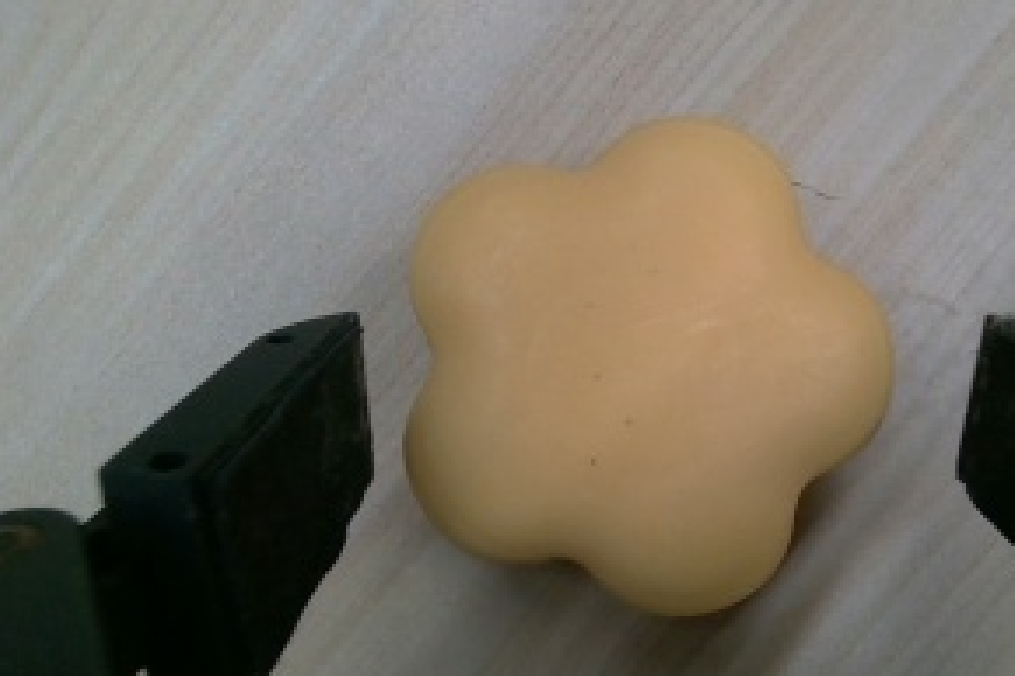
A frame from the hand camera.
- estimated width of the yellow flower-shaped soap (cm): 6
